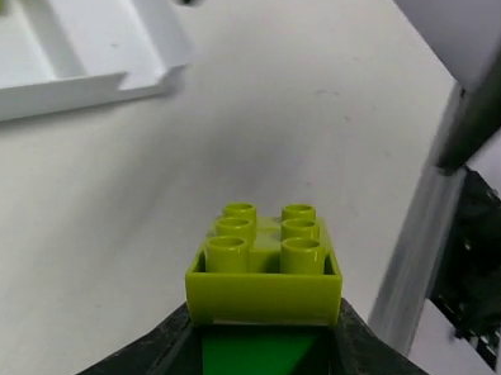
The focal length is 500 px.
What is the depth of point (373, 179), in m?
0.475
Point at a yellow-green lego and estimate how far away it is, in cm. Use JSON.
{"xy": [261, 269], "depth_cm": 11.1}
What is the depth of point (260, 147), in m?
0.395
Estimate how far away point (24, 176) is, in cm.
27.5
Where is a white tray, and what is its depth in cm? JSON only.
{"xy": [86, 32], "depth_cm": 32.4}
